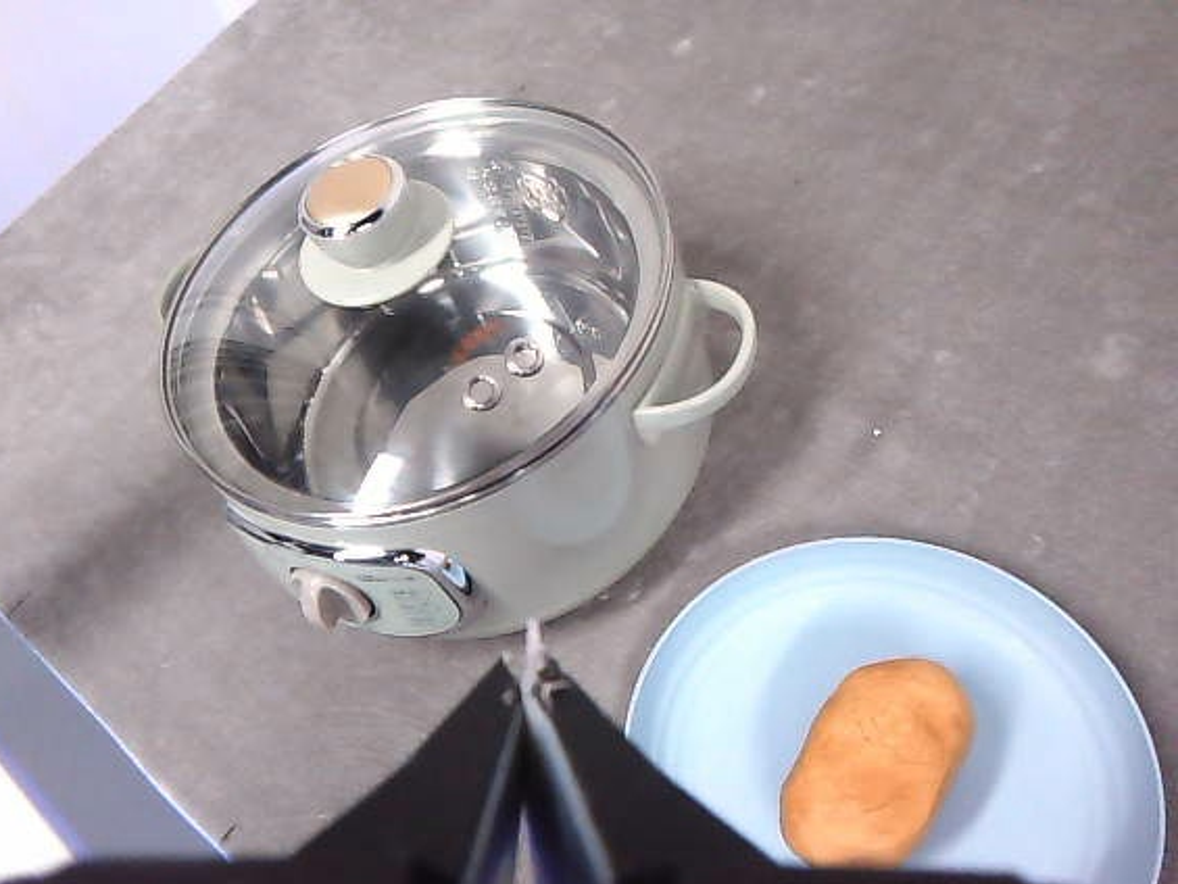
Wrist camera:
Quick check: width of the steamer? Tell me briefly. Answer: Around 22.8 centimetres, I'd say.
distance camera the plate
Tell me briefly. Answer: Maybe 37.5 centimetres.
